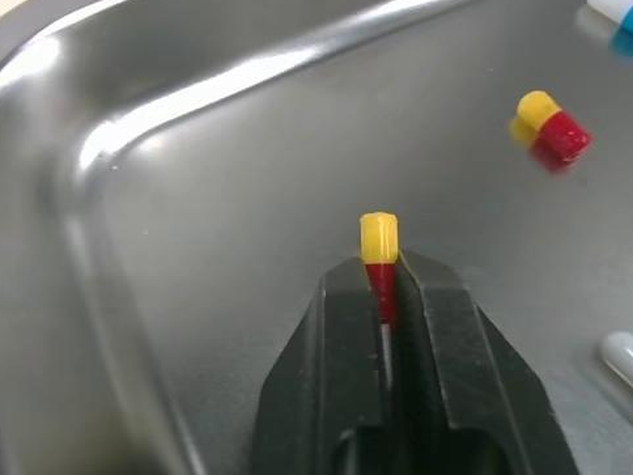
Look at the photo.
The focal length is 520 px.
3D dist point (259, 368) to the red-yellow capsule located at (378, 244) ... 1.3 in.
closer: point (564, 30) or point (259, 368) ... Point (259, 368).
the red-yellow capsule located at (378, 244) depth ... 4.0 in.
